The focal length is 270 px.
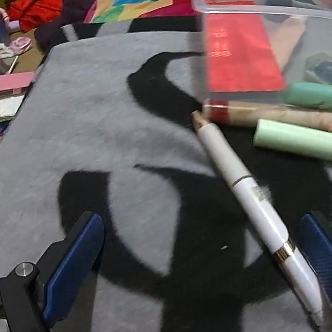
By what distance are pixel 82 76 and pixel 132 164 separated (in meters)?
0.108

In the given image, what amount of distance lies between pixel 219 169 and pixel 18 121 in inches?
6.47

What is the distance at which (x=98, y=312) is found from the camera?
99 millimetres

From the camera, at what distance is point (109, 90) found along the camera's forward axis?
188 millimetres

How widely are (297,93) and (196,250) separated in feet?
0.340

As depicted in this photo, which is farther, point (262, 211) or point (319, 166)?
point (319, 166)

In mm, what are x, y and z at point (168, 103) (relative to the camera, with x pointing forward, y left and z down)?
(172, -1, -41)

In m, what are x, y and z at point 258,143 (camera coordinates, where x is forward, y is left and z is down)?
(0.138, -0.050, -0.012)

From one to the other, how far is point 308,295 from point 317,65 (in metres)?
0.126

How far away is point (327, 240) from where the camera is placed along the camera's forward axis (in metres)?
0.081

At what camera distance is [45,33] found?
2.427ft

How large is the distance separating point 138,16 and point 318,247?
1.766ft

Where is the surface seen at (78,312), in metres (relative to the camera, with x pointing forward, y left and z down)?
(0.099, 0.040, 0.064)

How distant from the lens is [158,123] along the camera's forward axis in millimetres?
162

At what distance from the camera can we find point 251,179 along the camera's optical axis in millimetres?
120

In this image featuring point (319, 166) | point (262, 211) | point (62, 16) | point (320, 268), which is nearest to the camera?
point (320, 268)

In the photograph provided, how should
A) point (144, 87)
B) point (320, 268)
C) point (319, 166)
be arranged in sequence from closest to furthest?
point (320, 268)
point (319, 166)
point (144, 87)

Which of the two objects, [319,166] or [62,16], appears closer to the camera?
[319,166]

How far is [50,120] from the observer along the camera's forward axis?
18.0 cm

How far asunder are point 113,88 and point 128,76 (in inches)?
0.70

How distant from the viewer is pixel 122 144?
15.6cm

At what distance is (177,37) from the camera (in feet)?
0.760

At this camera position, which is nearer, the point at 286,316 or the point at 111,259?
the point at 286,316
